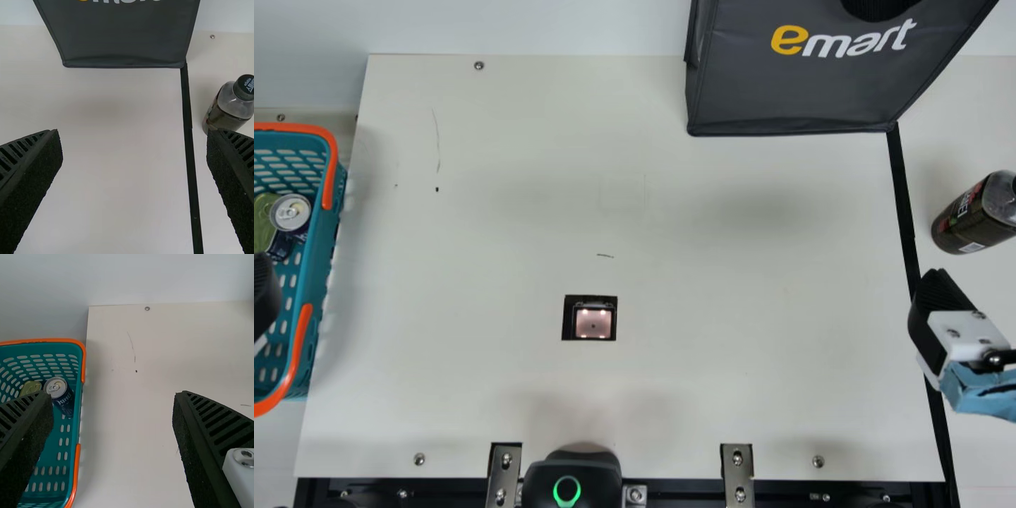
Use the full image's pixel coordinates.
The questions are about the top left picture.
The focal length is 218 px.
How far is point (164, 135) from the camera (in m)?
0.46
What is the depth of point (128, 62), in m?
0.52
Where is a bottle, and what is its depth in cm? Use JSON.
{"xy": [232, 105], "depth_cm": 34.9}
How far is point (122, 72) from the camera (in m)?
0.52
